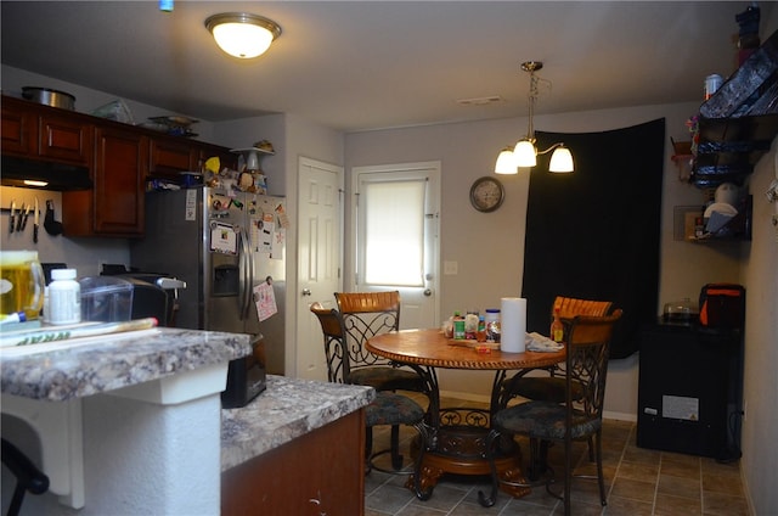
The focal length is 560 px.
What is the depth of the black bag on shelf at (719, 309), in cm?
348.6
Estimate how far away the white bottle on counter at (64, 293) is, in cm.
85.4
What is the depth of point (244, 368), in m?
1.186
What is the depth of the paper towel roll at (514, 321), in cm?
288.3
